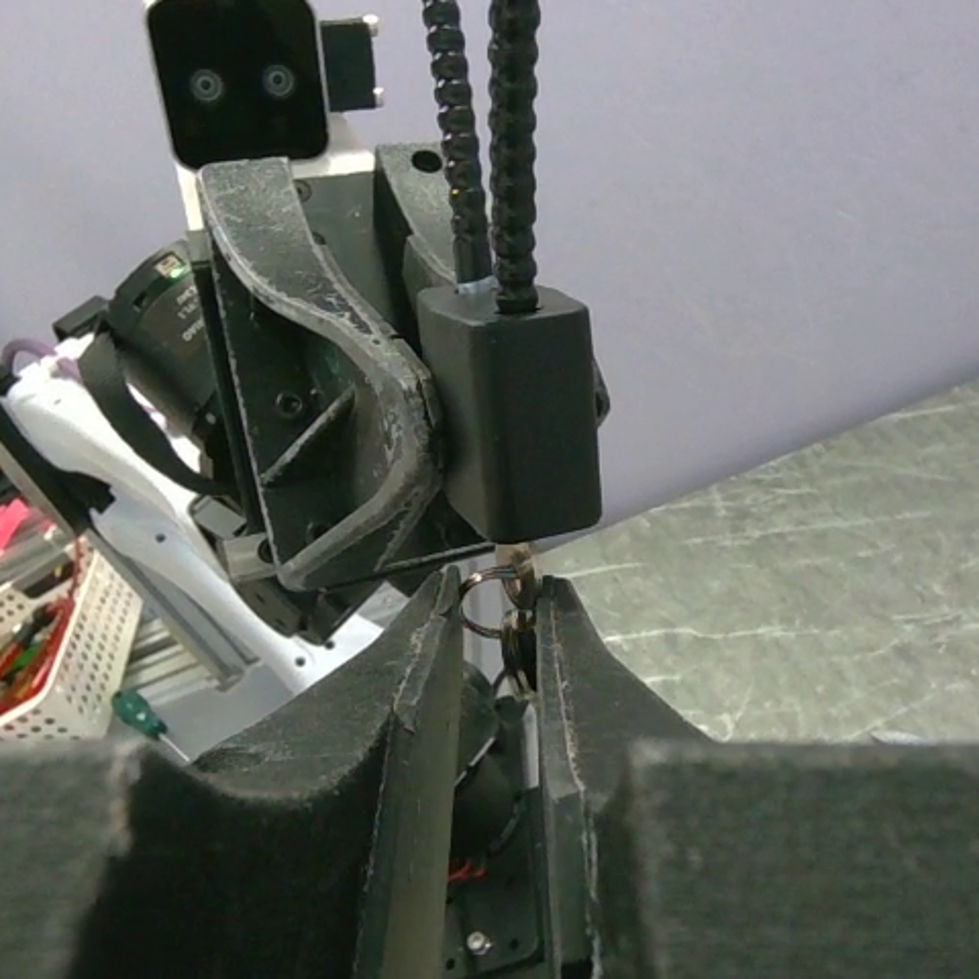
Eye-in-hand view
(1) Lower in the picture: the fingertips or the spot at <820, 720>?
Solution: the spot at <820, 720>
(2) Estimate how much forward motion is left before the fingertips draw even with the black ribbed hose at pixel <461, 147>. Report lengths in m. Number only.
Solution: 0.05
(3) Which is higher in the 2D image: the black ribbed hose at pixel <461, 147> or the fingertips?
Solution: the black ribbed hose at pixel <461, 147>
